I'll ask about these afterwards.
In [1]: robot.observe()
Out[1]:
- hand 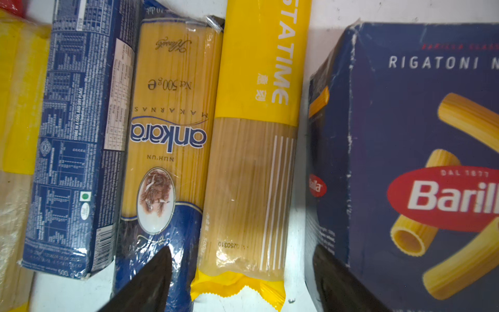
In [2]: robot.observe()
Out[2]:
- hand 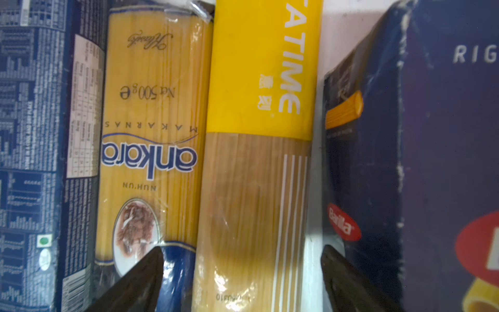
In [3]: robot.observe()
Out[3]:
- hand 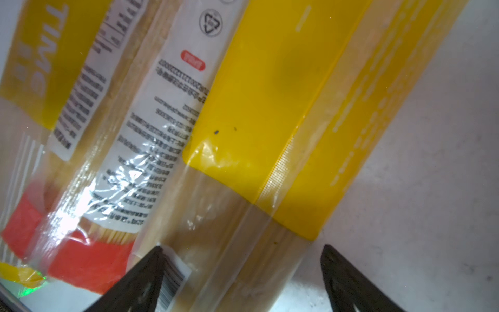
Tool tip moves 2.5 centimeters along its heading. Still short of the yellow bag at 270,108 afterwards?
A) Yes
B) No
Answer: B)
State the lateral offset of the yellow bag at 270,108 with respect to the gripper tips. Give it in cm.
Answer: Right 1.4 centimeters
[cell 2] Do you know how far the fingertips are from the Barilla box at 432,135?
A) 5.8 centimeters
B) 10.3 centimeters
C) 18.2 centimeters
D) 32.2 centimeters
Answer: B)
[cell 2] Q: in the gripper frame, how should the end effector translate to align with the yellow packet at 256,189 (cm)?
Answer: Right 1.3 centimeters; up 1.4 centimeters
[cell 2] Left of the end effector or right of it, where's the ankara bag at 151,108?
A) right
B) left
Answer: B)
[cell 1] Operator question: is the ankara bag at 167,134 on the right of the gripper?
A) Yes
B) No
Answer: B)
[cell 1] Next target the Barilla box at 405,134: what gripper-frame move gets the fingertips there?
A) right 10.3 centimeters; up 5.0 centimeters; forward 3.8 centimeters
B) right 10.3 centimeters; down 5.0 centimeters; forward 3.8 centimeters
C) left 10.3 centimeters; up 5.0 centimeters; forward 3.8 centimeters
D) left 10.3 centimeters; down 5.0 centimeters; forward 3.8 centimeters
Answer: A)
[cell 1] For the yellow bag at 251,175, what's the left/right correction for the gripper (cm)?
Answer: Right 1.2 centimeters
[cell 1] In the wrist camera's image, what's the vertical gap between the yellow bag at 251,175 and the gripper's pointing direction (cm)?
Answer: Up 0.4 centimeters
